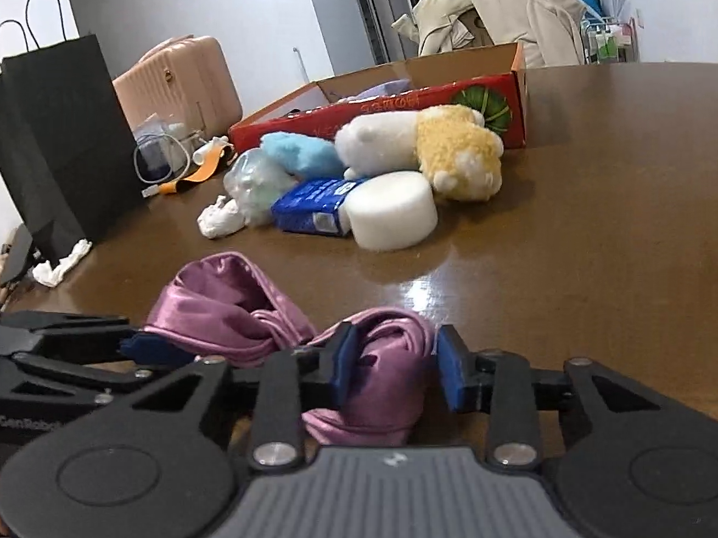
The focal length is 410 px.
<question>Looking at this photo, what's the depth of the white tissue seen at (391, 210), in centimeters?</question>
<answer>~25.7 centimeters.</answer>
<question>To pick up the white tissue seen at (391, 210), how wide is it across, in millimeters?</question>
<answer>~57 millimeters.</answer>
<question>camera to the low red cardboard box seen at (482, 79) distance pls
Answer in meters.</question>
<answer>~0.326 meters.</answer>
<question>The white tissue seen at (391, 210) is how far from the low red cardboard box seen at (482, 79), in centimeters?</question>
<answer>~15.8 centimeters.</answer>
